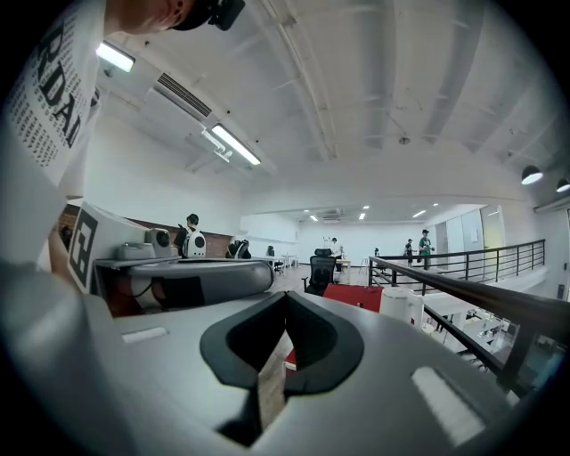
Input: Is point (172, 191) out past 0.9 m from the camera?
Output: Yep
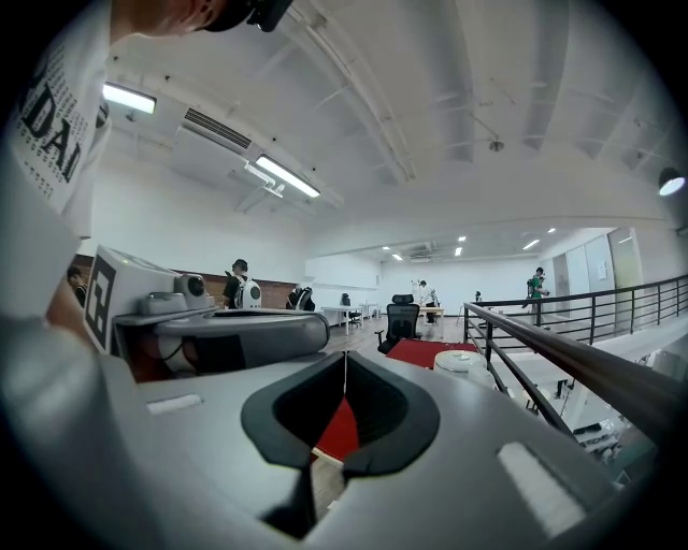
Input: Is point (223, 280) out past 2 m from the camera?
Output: Yep
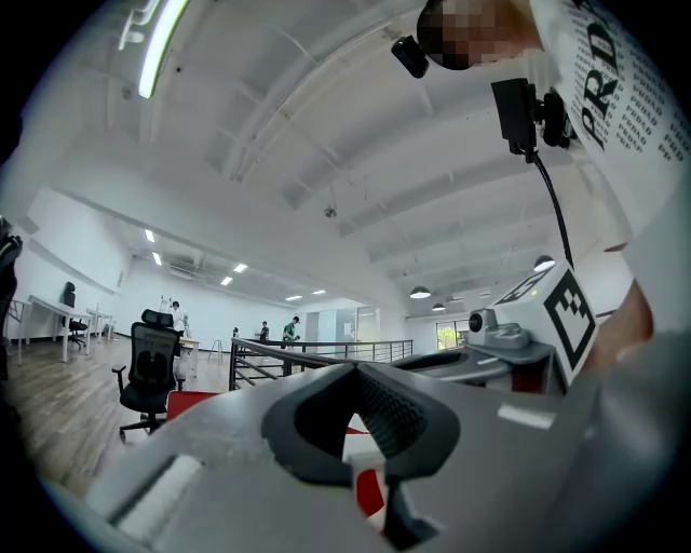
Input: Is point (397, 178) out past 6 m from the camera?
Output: Nope
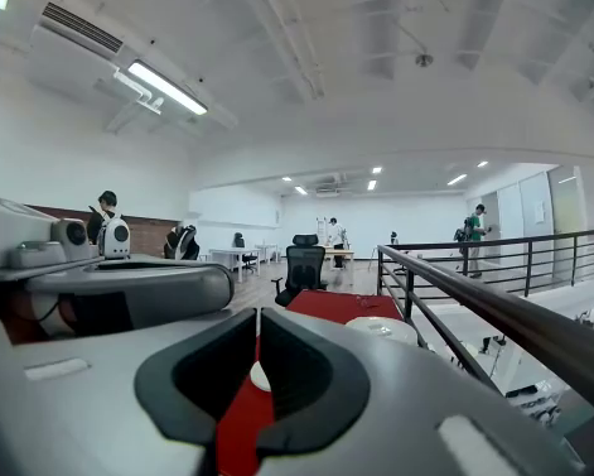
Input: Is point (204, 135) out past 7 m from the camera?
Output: Nope
